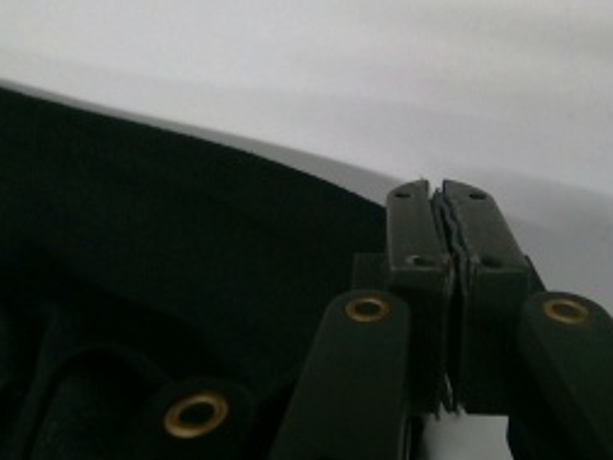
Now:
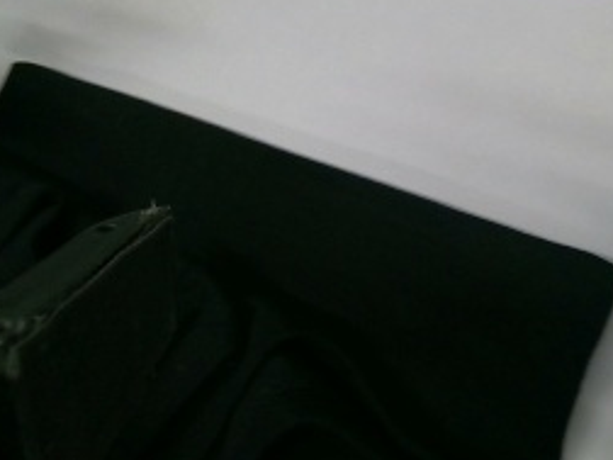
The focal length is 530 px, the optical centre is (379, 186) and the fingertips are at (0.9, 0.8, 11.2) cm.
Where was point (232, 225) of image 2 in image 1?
[34, 216]
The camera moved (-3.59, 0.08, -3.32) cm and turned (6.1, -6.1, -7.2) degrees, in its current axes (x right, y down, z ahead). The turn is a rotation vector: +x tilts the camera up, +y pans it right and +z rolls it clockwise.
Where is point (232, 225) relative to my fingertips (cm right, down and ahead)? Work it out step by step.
Same point in image 1: (34, 216)
Lens distortion: small
Without the rotation = (34, 216) rotated by (-6.1, 6.1, 7.2) degrees = (103, 232)
Parallax in x = 103 - 232 = -129 px
Pixels from centre = 103 - 379 = -276 px
Depth = (focal length · move right - pixels from centre · move ahead) / parallax = (530 · (-3.59) - (-276) · (-3.32)) / (-129) = (-1902.7 - 916.32) / (-129) = -2819.02 / (-129) = 21.9 cm
Right of the camera = (x - centre x) · depth / focal length = (232 - 379) · 21.9 / 530 = -6.1 cm
Down from the camera = (y - centre y) · depth / focal length = (225 - 186) · 21.9 / 530 = 1.6 cm
From the fingertips = (right, down, depth) - fingertips = (-6.1, 1.6, 21.9) - (0.9, 0.8, 11.2) = (-7.0, 0.8, 10.7) cm
Between the fingers? no
